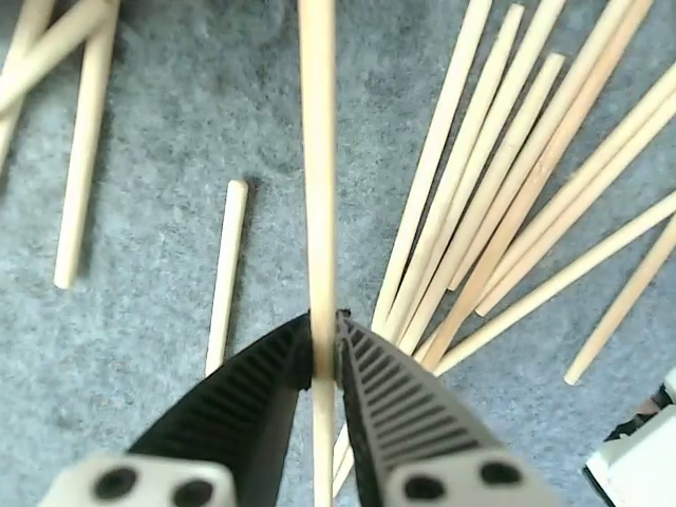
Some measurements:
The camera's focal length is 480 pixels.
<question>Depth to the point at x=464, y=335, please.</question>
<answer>7.1 inches</answer>
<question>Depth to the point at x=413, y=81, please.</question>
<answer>5.1 inches</answer>
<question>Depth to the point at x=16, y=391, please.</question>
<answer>6.7 inches</answer>
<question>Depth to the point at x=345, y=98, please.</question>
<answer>5.1 inches</answer>
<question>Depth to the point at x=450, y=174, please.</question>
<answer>5.5 inches</answer>
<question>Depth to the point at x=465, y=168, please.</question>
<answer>5.5 inches</answer>
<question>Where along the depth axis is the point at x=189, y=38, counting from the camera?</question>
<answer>4.6 inches</answer>
